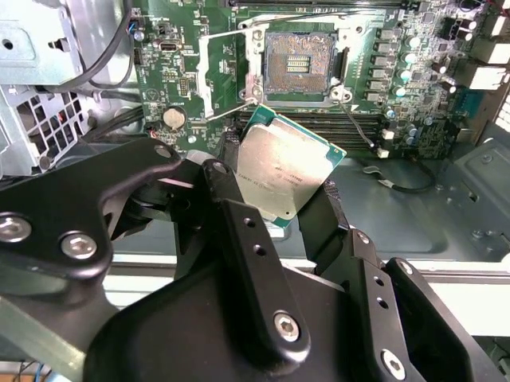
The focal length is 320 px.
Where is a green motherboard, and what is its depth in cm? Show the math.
Position in the image: (399, 65)
Edge pixels: (139, 79), (504, 79)
Apparent span = 504 - 139 = 365 px
Physical span ~ 30.3 cm
Distance = focal length * physical span / apparent span = 320 * 30.3 / 365 = 26.6 cm
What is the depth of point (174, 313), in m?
0.06
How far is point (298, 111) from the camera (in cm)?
29.6
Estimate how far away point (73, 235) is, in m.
0.06
